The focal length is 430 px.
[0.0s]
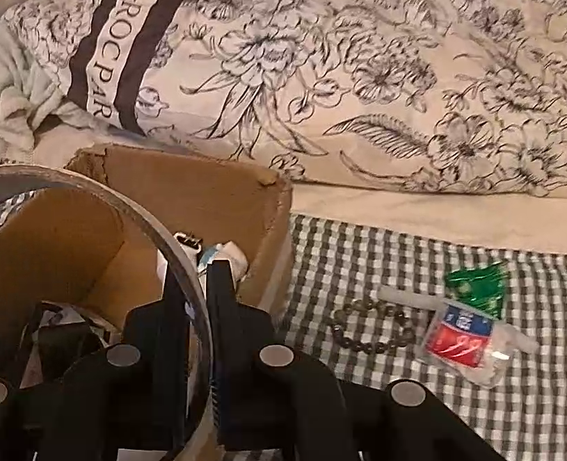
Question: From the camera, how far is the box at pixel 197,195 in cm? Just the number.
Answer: 41.8

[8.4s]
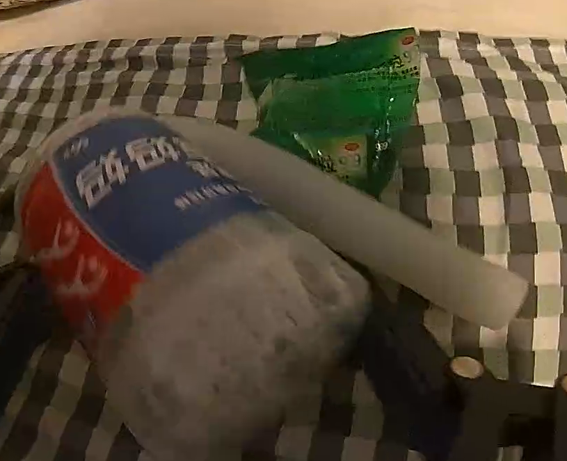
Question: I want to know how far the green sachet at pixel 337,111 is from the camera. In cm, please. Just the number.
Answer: 12.8

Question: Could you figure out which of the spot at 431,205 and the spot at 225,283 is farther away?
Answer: spot at 431,205

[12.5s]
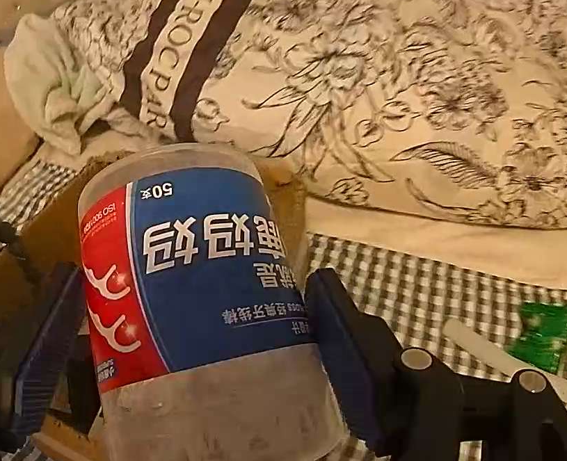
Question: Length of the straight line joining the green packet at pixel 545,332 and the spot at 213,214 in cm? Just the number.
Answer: 40.8

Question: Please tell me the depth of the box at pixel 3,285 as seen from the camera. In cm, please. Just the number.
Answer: 30.8

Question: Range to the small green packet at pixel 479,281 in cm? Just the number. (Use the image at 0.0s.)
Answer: 42.4

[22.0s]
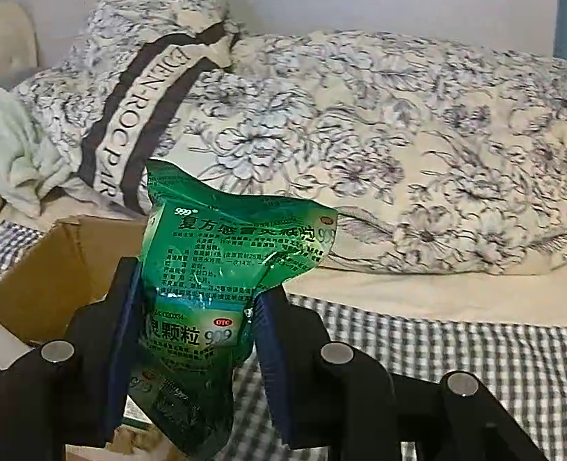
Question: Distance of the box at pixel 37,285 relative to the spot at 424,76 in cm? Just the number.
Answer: 74.4

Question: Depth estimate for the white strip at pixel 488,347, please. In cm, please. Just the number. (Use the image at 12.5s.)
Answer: 39.8

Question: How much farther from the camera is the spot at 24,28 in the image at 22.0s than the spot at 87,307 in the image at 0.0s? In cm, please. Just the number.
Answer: 95.8

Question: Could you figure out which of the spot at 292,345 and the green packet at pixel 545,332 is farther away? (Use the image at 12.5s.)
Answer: green packet at pixel 545,332

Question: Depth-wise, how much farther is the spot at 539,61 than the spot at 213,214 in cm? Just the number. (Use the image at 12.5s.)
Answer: 41.6

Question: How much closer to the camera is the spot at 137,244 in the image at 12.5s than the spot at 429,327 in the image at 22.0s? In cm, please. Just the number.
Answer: 45.9

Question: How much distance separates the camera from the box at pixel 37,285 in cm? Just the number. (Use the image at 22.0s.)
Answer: 45.9

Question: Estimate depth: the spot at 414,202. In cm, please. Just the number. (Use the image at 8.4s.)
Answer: 14.1

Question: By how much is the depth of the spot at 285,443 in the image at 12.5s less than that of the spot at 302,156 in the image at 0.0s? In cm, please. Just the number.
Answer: 45.8

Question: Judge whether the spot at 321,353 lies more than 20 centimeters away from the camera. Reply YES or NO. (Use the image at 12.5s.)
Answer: NO

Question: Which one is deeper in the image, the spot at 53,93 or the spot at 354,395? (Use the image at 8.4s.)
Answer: spot at 53,93

